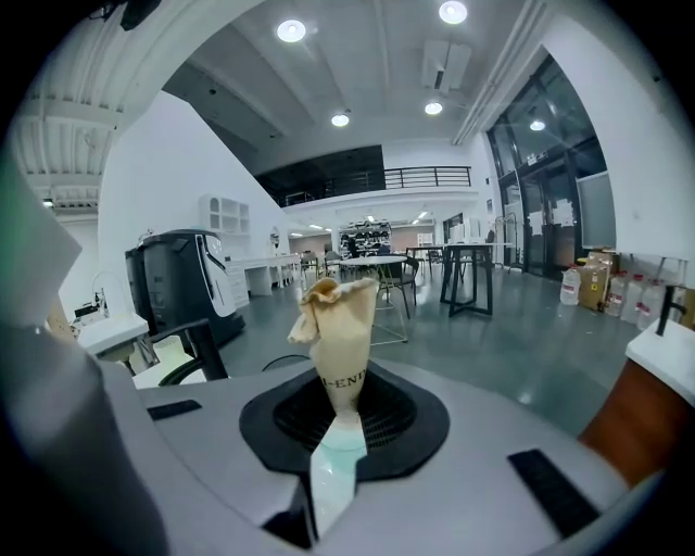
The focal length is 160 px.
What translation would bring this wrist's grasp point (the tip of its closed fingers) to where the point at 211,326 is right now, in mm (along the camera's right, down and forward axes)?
(-1211, 386, 1022)

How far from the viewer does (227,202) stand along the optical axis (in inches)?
94.10

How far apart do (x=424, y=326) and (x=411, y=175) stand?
6.060 meters

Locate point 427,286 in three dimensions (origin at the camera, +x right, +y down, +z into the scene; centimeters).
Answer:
(145.0, 19.3, 293.4)

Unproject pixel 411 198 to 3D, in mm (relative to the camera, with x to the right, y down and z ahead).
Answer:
(2133, -2777, 5295)

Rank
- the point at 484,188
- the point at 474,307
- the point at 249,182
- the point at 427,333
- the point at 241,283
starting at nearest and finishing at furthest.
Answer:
the point at 427,333 → the point at 474,307 → the point at 241,283 → the point at 249,182 → the point at 484,188

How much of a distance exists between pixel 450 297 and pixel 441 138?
646.9 cm

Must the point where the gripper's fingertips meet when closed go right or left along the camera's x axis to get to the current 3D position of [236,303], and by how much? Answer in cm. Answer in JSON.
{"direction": "left", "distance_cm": 179.4}

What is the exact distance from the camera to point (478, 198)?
4713 mm

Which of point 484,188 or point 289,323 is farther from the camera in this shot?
point 484,188

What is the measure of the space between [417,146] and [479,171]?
2504 millimetres

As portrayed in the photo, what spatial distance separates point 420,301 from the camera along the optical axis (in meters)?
2.142

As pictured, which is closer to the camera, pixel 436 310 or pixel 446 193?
pixel 436 310

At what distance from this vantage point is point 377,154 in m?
5.898

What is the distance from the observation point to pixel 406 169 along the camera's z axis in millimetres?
5348

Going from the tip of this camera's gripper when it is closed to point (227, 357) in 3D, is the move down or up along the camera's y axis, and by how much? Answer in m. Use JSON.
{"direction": "down", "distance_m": 0.626}

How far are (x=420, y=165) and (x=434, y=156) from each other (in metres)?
0.706

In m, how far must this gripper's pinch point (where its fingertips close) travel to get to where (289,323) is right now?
1.887

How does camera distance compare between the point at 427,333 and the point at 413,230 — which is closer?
the point at 427,333

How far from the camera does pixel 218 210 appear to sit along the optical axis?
221.9 centimetres

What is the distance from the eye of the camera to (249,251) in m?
3.024

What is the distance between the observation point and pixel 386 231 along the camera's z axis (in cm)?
585.4

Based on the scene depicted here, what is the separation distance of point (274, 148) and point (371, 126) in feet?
14.068

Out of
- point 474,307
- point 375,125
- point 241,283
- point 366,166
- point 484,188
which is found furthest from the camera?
point 366,166

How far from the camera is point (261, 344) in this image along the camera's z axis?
1.319 meters

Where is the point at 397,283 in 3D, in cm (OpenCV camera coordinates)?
(49.6, 8.5, 168.5)

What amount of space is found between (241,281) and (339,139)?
6.401 meters
